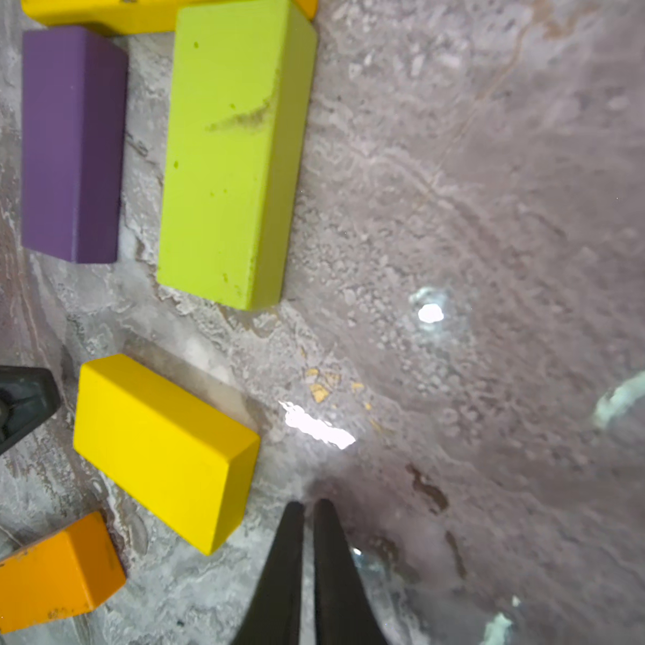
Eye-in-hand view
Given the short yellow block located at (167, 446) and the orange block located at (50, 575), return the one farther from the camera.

the orange block

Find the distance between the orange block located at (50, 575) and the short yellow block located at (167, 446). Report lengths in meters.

0.094 m

